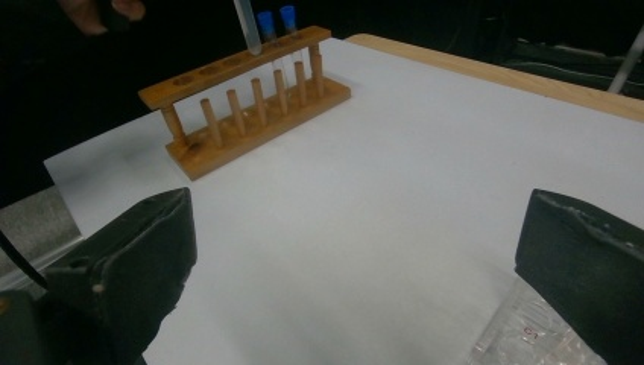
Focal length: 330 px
[request] What distance separates the spot at pixel (293,189) from the camera? (in centimetres)
[reply] The camera is 33.3 cm from the spot at pixel (293,189).
[request] What distance separates the spot at pixel (480,253) from the camera? (in centimetres)
[reply] The camera is 26.0 cm from the spot at pixel (480,253).
[request] What distance separates the spot at pixel (290,295) from the camera? (in centimetres)
[reply] The camera is 24.7 cm from the spot at pixel (290,295).
[request] What distance separates the spot at pixel (409,297) from the camera? (in centimetres)
[reply] The camera is 23.8 cm from the spot at pixel (409,297).
[request] What distance separates the spot at pixel (301,280) from the camera? (in centimetres)
[reply] The camera is 25.6 cm from the spot at pixel (301,280).
[request] What distance separates the spot at pixel (625,341) from the camera? (in centimetres)
[reply] The camera is 6.1 cm from the spot at pixel (625,341).
